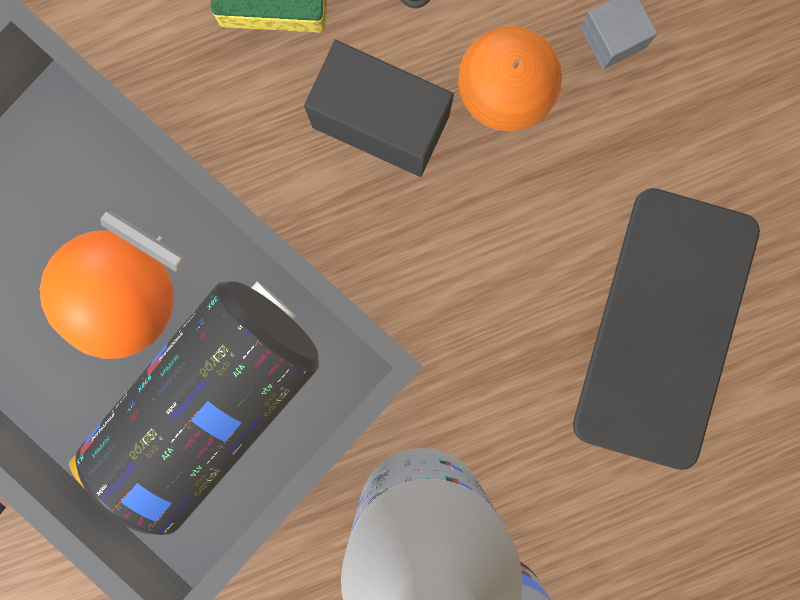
Operator: Estimate depth: the point at <426, 154>.
Robot: 57.5 cm
Operator: Estimate depth: the can at <195, 409>.
Robot: 49.7 cm
Operator: Estimate depth: the phone at <666, 328>.
Robot: 61.7 cm
Operator: Estimate depth: the block at <378, 108>.
Robot: 57.1 cm
Operator: Estimate depth: the point at <715, 325>.
Robot: 61.7 cm
Operator: Estimate depth: the point at <14, 414>.
Robot: 62.0 cm
Operator: What's the camera depth reading for the point at <103, 536>?
Robot: 57.6 cm
